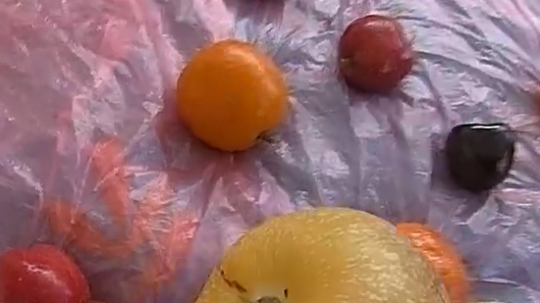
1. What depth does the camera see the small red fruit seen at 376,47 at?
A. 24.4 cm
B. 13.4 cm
A
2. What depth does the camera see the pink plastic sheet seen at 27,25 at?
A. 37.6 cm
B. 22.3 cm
B
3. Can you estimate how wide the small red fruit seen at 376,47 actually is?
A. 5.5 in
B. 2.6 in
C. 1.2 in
C
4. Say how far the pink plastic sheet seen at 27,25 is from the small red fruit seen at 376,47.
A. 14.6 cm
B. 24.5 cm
A
